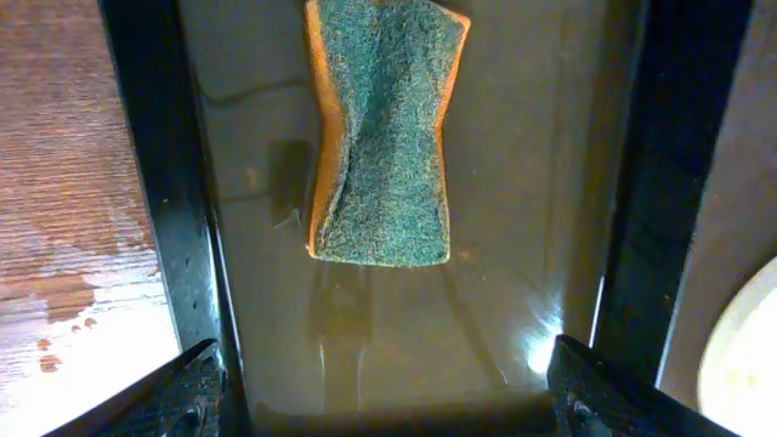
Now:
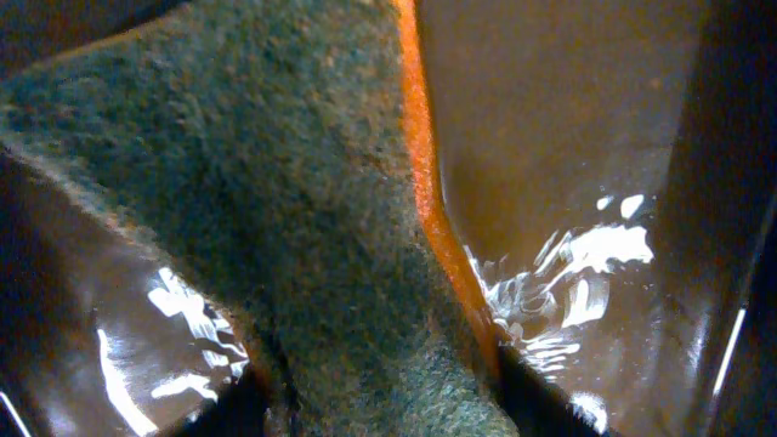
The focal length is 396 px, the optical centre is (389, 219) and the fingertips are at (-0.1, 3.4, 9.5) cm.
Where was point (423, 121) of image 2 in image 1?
[453, 77]
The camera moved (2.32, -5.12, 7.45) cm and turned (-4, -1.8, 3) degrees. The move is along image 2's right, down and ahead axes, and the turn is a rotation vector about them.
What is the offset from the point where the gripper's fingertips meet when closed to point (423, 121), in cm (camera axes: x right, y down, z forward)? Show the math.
Same point in image 1: (453, 77)
Lens distortion: small
With the camera's turn undone = (453, 77) rotated by (4, 1.8, -3) degrees = (459, 40)
Shift in y = 40 - 121 = -81 px
Pixels from centre = 40 - 219 = -179 px
Depth = (focal length * move down - pixels from centre * move ahead) / shift = (396 * (-5.12) - (-179) * 7.45) / (-81) = (-2027.52 - (-1333.55)) / (-81) = -693.97 / (-81) = 8.6 cm
Right of the camera = (x - centre x) * depth / focal length = (423 - 389) * 8.6 / 396 = 0.7 cm
Down from the camera = (y - centre y) * depth / focal length = (121 - 219) * 8.6 / 396 = -2.1 cm
From the fingertips = (right, down, depth) - fingertips = (0.7, -2.1, 8.6) - (-0.1, 3.4, 9.5) = (0.8, -5.5, -0.9) cm
If I closed now, would that point be between the fingertips? no
